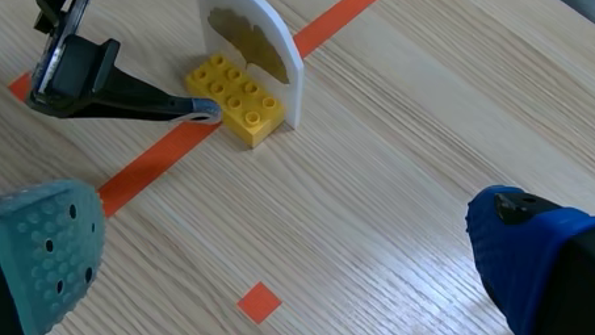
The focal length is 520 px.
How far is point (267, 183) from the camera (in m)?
0.355
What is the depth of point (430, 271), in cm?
35.1
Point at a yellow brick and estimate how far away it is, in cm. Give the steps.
Pixel: (254, 113)
Edge pixels: (201, 67), (272, 130)
Span in the image = sqrt((272 - 201)^2 + (130 - 67)^2) = 95 px
Physical span ≈ 6.6 cm
Distance from the camera = focal length * physical span / span in the image = 520 * 6.6 / 95 = 36.1 cm
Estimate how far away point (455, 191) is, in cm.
38.1
